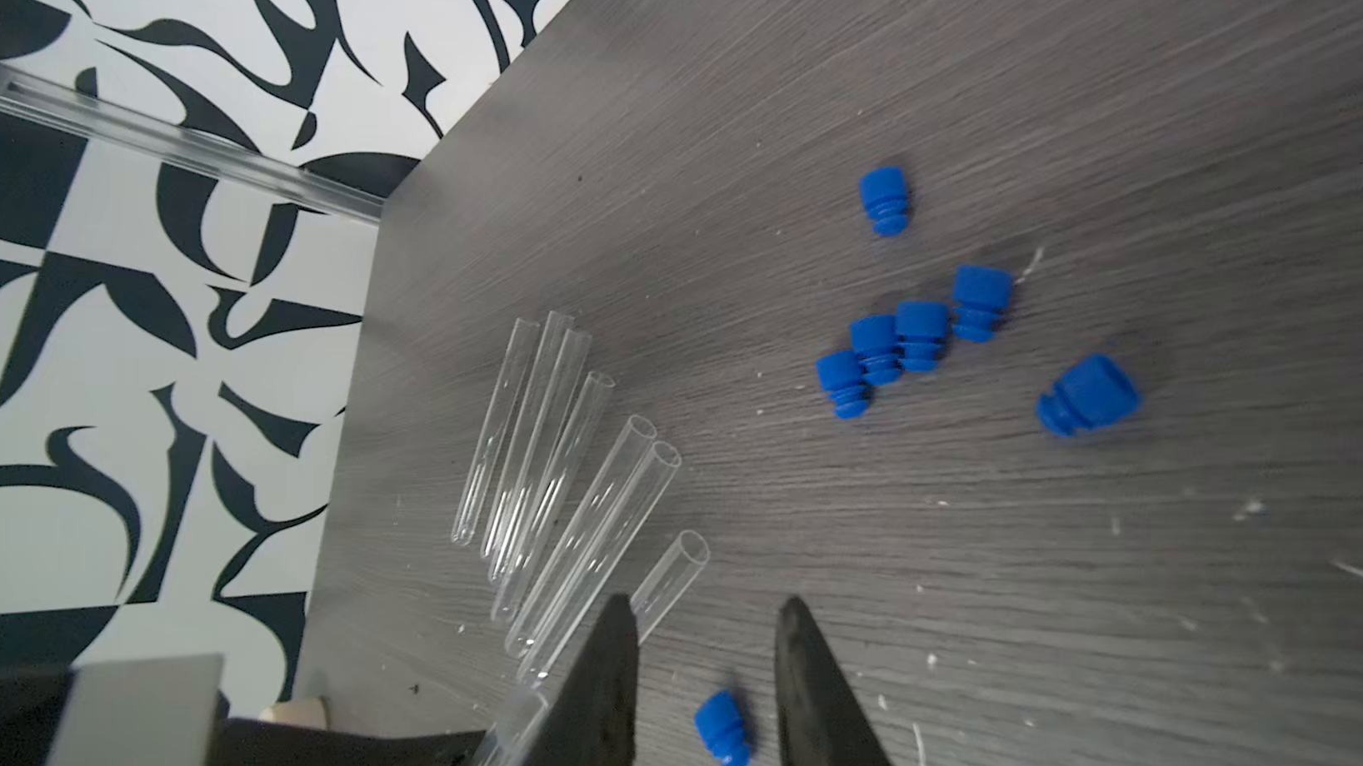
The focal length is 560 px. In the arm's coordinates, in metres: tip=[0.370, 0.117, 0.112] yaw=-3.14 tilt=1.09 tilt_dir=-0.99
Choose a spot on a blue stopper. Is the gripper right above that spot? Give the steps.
Blue stopper: at (722, 745)
Spot straight below the gripper: (982, 589)
Gap right in the image ≈ -0.093 m
Gap up in the image ≈ -0.051 m
Image right, in the arm's axes = (cos(yaw), sin(yaw)) = (cos(-3.14), sin(-3.14)) = (-1.000, -0.002)
Image up, in the arm's axes = (-sin(yaw), cos(yaw)) = (0.002, -1.000)
Move = gap right * image right + gap up * image up = -0.093 * (-1.000, -0.002) + (-0.051) * (0.002, -1.000) = (0.093, 0.051) m
Goal = tip + move = (0.370, 0.117) + (0.093, 0.051) = (0.463, 0.168) m
Length of the move = sqrt(0.093^2 + 0.051^2) = 0.106 m
Lined up (within 0.02 m)? 0.106 >= 0.02, so no
